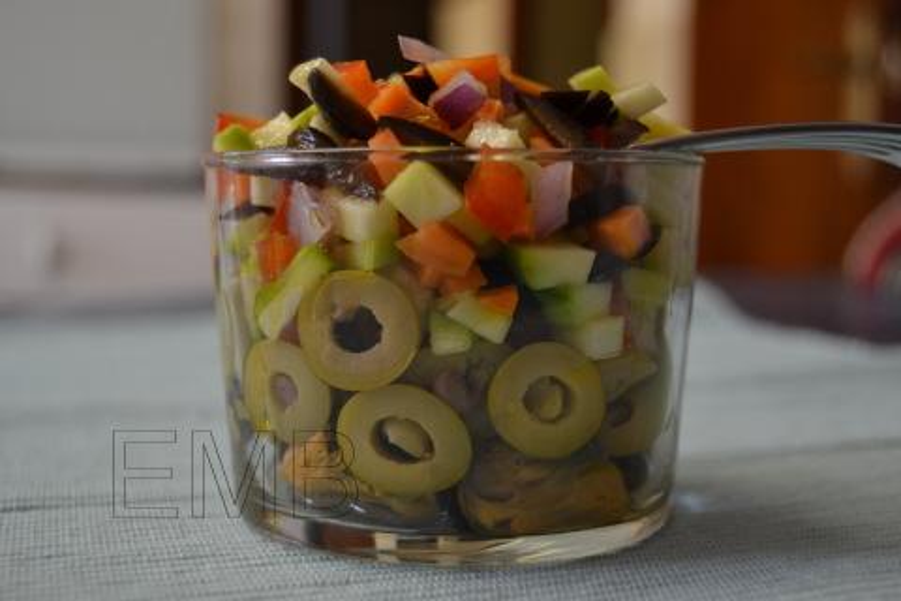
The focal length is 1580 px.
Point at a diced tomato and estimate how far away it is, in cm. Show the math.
Pixel: (500, 200)
Edges: (481, 162), (517, 235)
Apparent size = √((517 - 481)² + (235 - 162)²) = 81 px
True size ≈ 1.2 cm
Distance from the camera = focal length × true size / apparent size = 1580 × 1.2 / 81 = 23.4 cm
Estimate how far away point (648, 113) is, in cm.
26.6
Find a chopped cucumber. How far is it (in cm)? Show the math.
Pixel: (290, 290)
Edges: (259, 327), (323, 250)
Apparent size = √((323 - 259)² + (327 - 250)²) = 100 px
True size ≈ 1.6 cm
Distance from the camera = focal length × true size / apparent size = 1580 × 1.6 / 100 = 25.3 cm
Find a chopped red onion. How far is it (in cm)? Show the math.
Pixel: (550, 198)
Edges: (545, 237), (560, 162)
Apparent size = √((560 - 545)² + (237 - 162)²) = 76 px
True size ≈ 1.2 cm
Distance from the camera = focal length × true size / apparent size = 1580 × 1.2 / 76 = 24.9 cm
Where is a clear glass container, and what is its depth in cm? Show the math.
Pixel: (455, 348)
Edges: (222, 329), (684, 363)
Apparent size = √((684 - 222)² + (363 - 329)²) = 463 px
True size ≈ 7.2 cm
Distance from the camera = focal length × true size / apparent size = 1580 × 7.2 / 463 = 24.6 cm
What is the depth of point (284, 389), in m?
0.26
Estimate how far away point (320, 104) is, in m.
0.25
